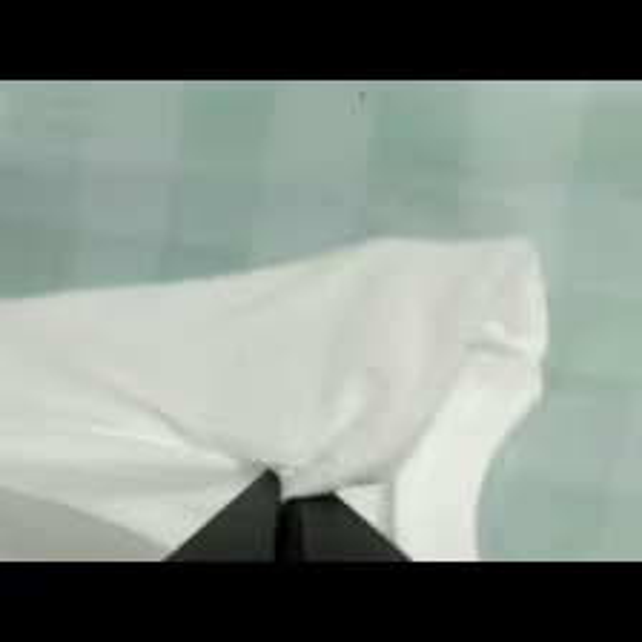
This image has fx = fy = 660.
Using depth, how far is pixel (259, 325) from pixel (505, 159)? 118 mm
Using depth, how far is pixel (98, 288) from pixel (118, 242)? 22 mm
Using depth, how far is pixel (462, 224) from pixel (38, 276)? 183 mm
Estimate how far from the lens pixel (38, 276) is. 292 mm
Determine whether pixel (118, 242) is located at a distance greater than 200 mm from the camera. yes
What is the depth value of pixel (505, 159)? 259 mm
